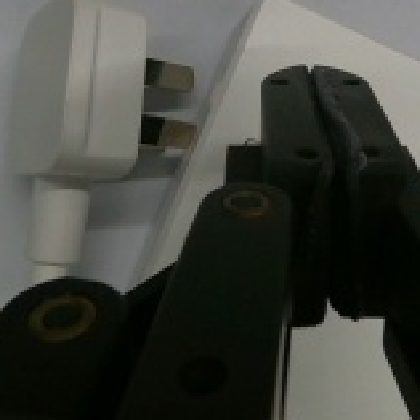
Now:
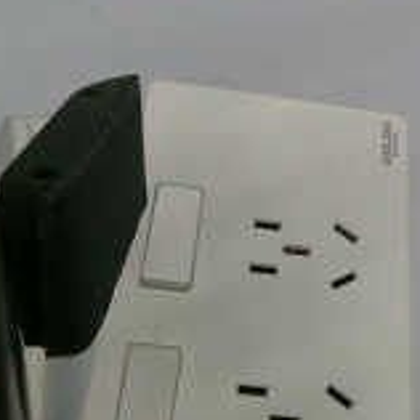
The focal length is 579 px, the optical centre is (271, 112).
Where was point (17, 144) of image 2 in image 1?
[76, 37]
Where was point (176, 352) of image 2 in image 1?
hidden
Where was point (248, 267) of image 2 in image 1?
hidden
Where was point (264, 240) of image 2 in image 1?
hidden
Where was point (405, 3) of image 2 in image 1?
out of view
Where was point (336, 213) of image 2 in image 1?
out of view
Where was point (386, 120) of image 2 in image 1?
out of view
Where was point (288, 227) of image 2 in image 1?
hidden
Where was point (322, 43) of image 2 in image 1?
out of view
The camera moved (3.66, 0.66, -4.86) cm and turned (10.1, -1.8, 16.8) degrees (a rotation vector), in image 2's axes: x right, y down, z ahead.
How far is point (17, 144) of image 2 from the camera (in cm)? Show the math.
Match in image 1: (76, 37)
Lens distortion: small
With the camera's turn undone = (76, 37) rotated by (-10.1, 1.8, -16.8) degrees = (97, 195)
Disparity in x = 97 − 17 = 80 px
Pixels from centre = 97 − 271 = -174 px
Depth = (focal length × move right − pixels from centre × move ahead) / disparity = (579 × 3.66 − (-174) × (-4.86)) / 80 = (2119.14 − 845.64) / 80 = 1273.5 / 80 = 15.9 cm
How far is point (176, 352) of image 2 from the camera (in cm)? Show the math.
Match in image 1: hidden, so can't triangulate
Estimated depth ≈ 15.0 cm
